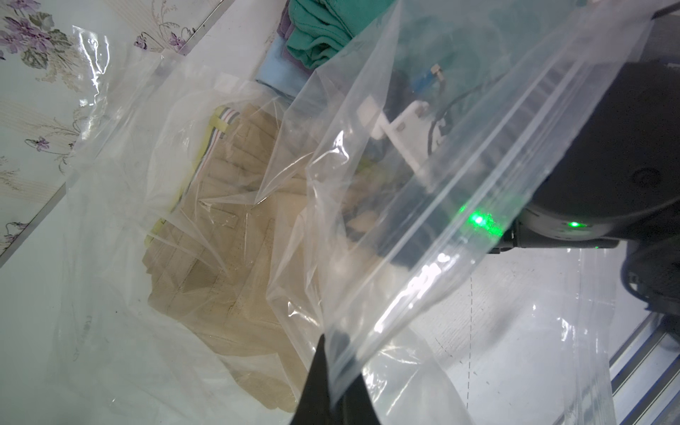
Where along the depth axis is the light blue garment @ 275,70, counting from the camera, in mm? 296
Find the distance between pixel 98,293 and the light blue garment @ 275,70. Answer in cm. 39.0
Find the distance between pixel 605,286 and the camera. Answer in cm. 27.5
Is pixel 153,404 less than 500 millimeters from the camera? yes
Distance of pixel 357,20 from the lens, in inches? 9.8
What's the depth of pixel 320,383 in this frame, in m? 0.068
